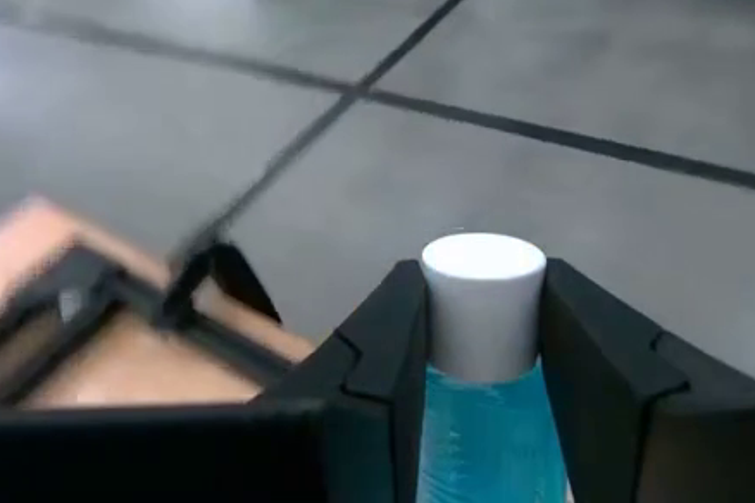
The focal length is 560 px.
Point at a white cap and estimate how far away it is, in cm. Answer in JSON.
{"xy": [483, 266], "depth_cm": 9.3}
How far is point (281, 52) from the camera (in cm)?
243.2
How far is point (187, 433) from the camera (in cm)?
3.3
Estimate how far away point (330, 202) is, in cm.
171.2
